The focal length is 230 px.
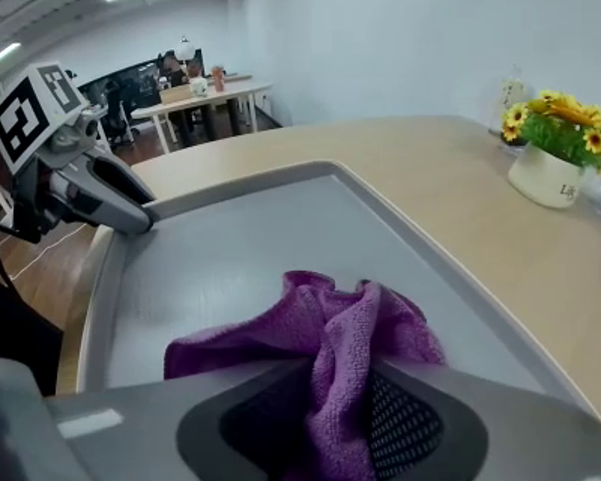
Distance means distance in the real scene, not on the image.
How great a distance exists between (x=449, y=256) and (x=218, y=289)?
0.173 m

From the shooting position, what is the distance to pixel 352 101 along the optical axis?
1.225 metres

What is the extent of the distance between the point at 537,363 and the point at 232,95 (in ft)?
5.105

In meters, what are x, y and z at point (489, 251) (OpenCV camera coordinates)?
(0.187, 0.011, 0.178)

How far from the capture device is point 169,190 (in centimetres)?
32.4

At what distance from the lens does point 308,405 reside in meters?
0.094

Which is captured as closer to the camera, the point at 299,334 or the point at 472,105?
the point at 299,334

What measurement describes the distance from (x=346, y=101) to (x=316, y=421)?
156.4 centimetres

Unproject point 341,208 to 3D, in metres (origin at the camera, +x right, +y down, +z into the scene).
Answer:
(0.041, -0.033, 0.223)

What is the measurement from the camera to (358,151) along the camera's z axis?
37.5 centimetres

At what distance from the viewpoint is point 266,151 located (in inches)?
15.72

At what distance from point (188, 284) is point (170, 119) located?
3698 millimetres

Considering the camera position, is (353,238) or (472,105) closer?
(353,238)

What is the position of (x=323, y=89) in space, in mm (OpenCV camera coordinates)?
(139, -1117, 1490)

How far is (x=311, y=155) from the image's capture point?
369 mm

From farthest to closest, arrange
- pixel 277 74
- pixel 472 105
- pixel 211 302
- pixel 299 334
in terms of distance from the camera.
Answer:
pixel 277 74
pixel 472 105
pixel 211 302
pixel 299 334

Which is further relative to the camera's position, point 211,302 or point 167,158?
point 167,158

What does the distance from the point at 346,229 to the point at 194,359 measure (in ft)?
0.499

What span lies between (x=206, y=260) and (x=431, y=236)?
0.212m

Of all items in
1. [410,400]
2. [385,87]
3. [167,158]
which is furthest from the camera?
[385,87]

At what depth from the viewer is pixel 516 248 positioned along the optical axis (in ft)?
0.576

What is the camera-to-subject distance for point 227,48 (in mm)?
3286

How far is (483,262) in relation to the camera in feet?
0.557
